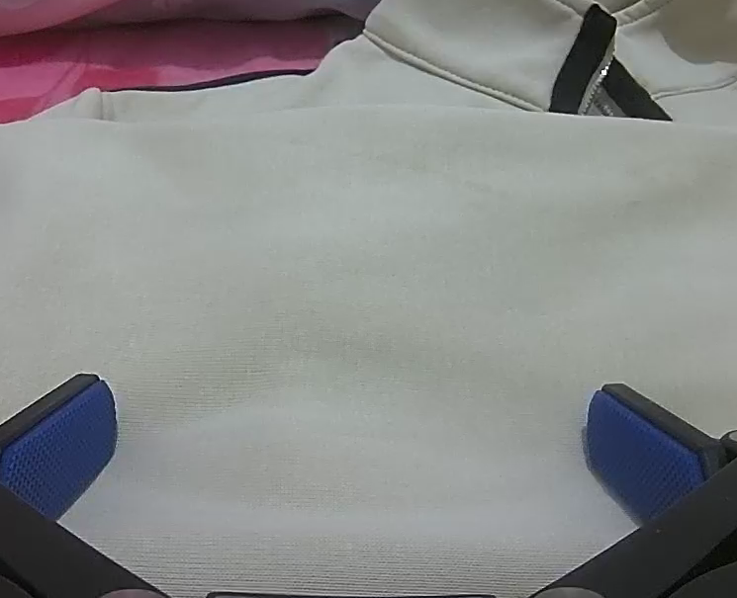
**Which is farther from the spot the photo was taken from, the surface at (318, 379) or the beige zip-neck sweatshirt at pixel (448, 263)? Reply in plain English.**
Of the surface at (318, 379) and the beige zip-neck sweatshirt at pixel (448, 263), the more distant from the viewpoint is the beige zip-neck sweatshirt at pixel (448, 263).

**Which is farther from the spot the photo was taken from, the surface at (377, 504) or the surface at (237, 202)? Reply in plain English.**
Of the surface at (377, 504) and the surface at (237, 202), the more distant from the viewpoint is the surface at (237, 202).

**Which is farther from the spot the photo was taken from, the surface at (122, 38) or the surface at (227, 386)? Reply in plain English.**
Of the surface at (122, 38) and the surface at (227, 386), the more distant from the viewpoint is the surface at (122, 38).

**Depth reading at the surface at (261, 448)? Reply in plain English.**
The depth of the surface at (261, 448) is 145mm.

